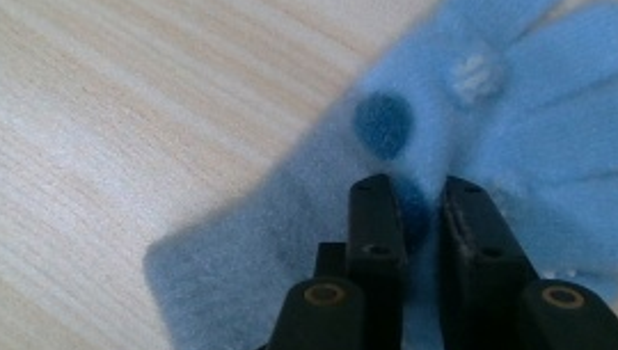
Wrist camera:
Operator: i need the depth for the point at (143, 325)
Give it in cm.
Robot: I'd estimate 12.0 cm.
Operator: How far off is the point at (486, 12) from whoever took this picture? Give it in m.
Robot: It's about 0.089 m away.
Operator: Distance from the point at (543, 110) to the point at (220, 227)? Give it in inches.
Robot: About 2.7 in.
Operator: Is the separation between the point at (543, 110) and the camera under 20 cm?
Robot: yes
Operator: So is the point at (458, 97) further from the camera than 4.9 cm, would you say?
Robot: yes
